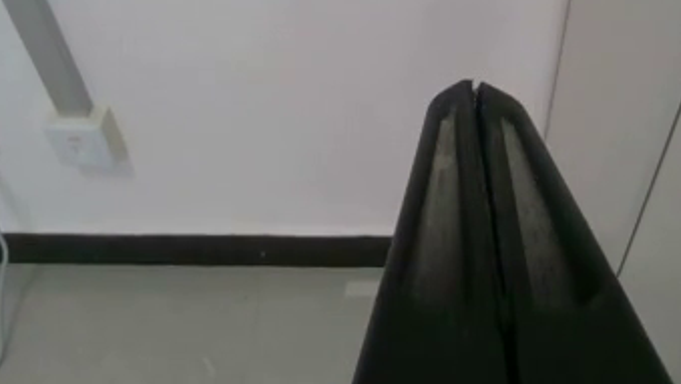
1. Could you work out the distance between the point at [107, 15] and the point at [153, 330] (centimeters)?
51.8 centimeters
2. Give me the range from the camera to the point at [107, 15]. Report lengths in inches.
31.7 inches
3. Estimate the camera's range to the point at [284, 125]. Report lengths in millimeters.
909 millimeters
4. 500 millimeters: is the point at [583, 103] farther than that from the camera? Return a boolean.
true
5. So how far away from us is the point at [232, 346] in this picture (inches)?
42.0 inches
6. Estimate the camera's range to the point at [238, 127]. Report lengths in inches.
36.2 inches
